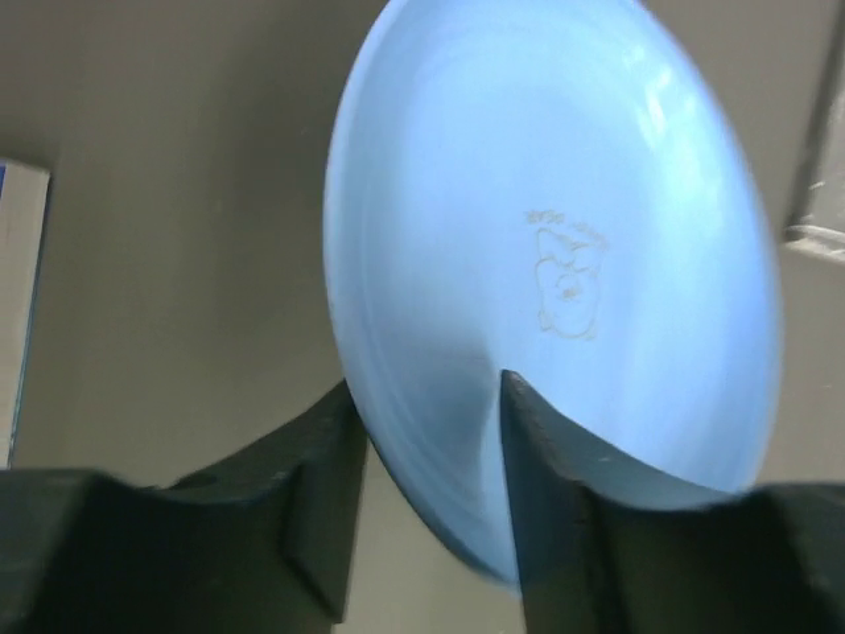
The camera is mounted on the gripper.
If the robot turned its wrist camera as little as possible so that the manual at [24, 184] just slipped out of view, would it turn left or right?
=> right
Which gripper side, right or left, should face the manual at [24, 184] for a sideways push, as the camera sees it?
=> left
